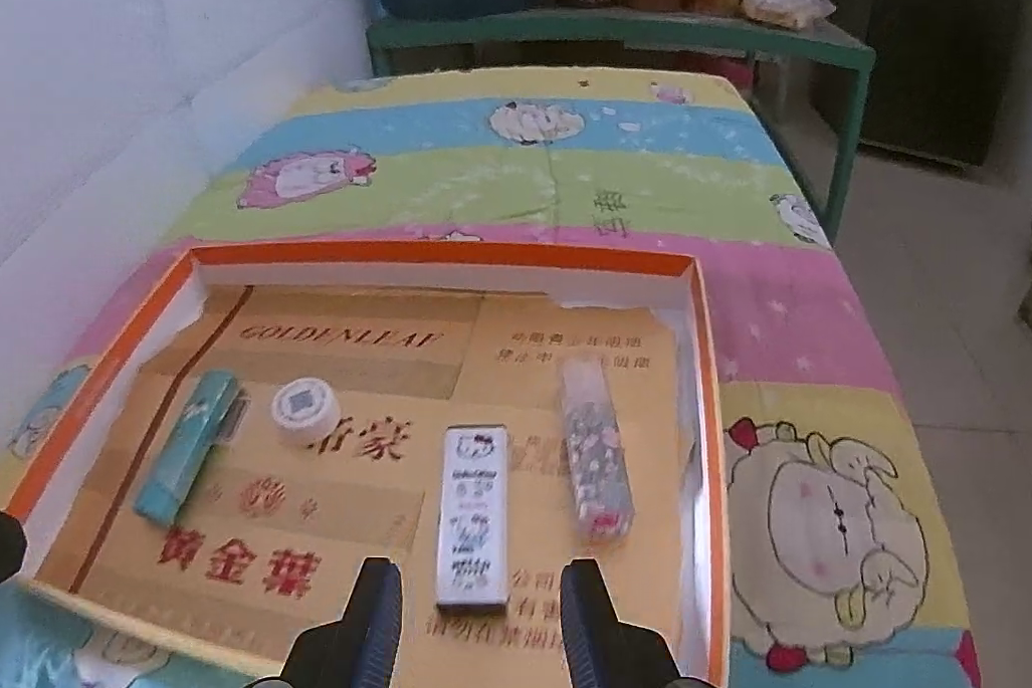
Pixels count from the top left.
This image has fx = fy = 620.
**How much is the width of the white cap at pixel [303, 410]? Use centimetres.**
3.0 cm

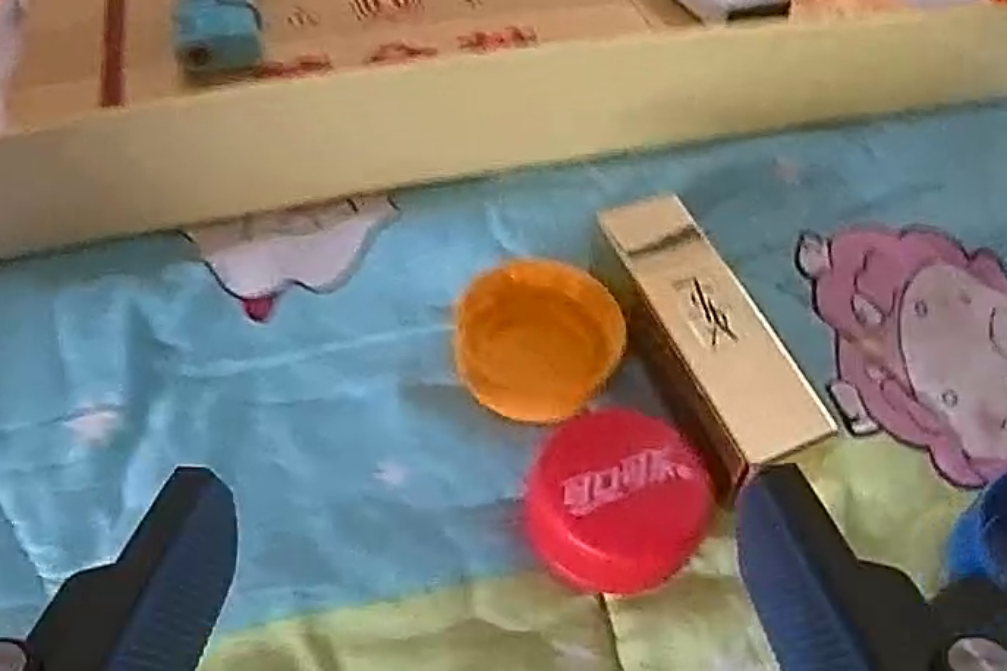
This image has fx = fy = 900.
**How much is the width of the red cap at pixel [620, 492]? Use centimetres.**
3.0 cm

